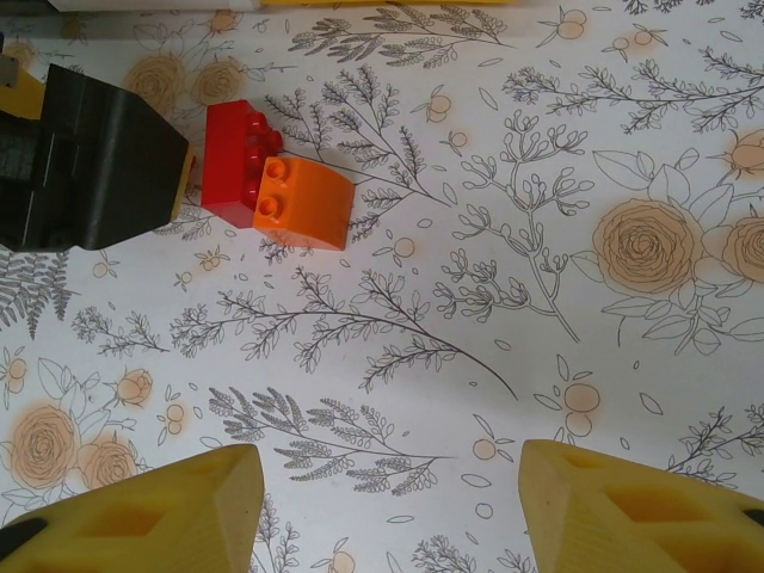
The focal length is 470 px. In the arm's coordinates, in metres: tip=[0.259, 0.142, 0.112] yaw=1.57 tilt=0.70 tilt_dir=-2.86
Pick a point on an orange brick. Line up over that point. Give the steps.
Orange brick: pixel (303, 203)
Going straight down, the gripper lands at: (446, 429)
Offset right in the picture ≈ -0.050 m
Offset up in the picture ≈ 0.090 m
Picture right, in the arm's axes = (cos(yaw), sin(yaw)) = (cos(1.57), sin(1.57)) = (0.001, 1.000)
Picture up, in the arm's axes = (-sin(yaw), cos(yaw)) = (-1.000, 0.001)
Move = offset right * picture right + offset up * picture up = -0.050 * (0.001, 1.000) + 0.090 * (-1.000, 0.001) = (-0.090, -0.050) m
Goal = tip + move = (0.259, 0.142) + (-0.090, -0.050) = (0.169, 0.092) m
Length of the move = sqrt((-0.090)^2 + (-0.050)^2) = 0.103 m
Already lined up (within 0.02 m)? 0.103 >= 0.02, so no
